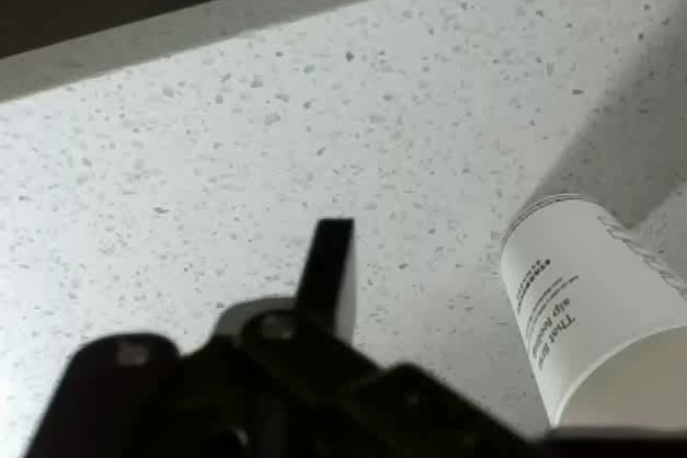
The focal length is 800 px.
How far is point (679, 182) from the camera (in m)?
0.354
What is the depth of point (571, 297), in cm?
28.4
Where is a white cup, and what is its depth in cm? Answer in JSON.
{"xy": [623, 376], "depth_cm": 31.1}
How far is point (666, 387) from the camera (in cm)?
30.9
